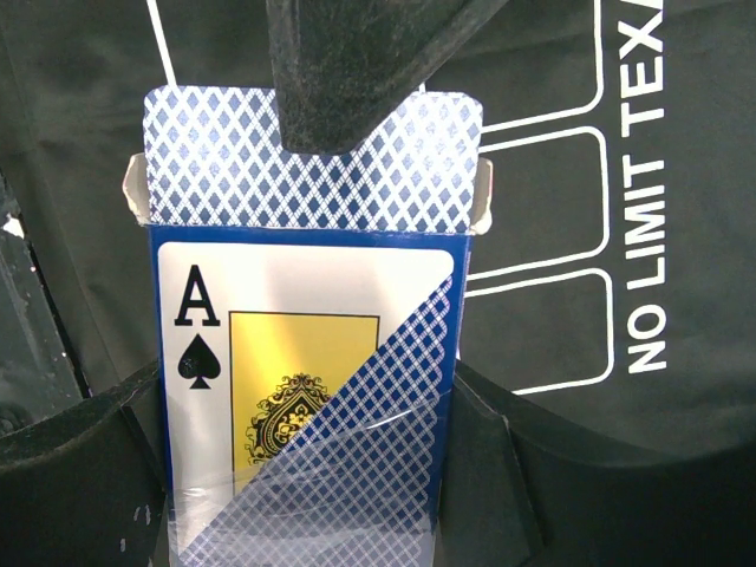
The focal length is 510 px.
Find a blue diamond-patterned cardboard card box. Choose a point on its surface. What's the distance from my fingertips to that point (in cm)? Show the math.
Where the fingertips would meet: pixel (307, 354), depth ~ 14.9 cm
Blue diamond-patterned cardboard card box: pixel (311, 245), depth ~ 10.2 cm
Forward = object depth - fingertip depth = 10.2 - 14.9 = -4.7 cm
Right of the fingertips ~ 0.1 cm
Down from the fingertips ~ -2.8 cm
Distance = sqrt(forward**2 + right**2 + down**2) = sqrt((-4.7)**2 + 0.1**2 + (-2.8)**2) = 5.5 cm
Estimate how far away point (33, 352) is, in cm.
30.8
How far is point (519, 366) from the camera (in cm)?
30.8
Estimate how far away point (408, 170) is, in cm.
9.9
